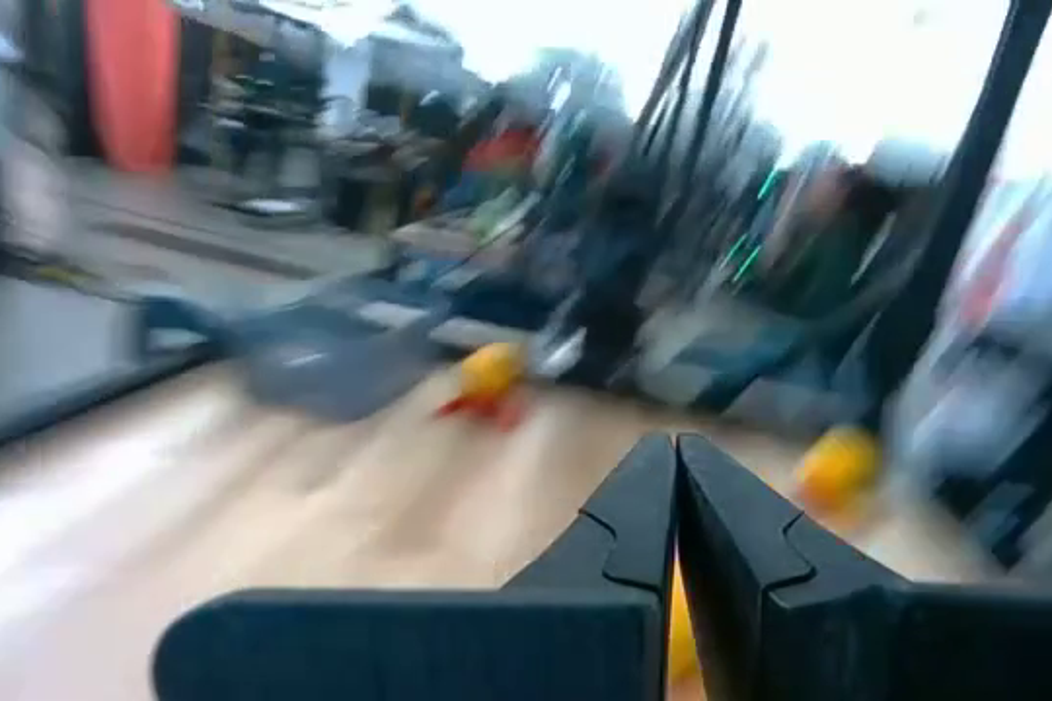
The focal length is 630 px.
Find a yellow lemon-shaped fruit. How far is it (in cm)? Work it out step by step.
Pixel: (836, 476)
Endpoints: (814, 445), (862, 494)
Span in the image = sqrt((862 - 814)^2 + (494 - 445)^2) = 69 px
Actual span: about 6.9 cm
Distance from the camera = focal length * actual span / span in the image = 630 * 6.9 / 69 = 63.0 cm
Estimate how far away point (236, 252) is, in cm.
426.5
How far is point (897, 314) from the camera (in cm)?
76.2
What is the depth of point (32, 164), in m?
3.447
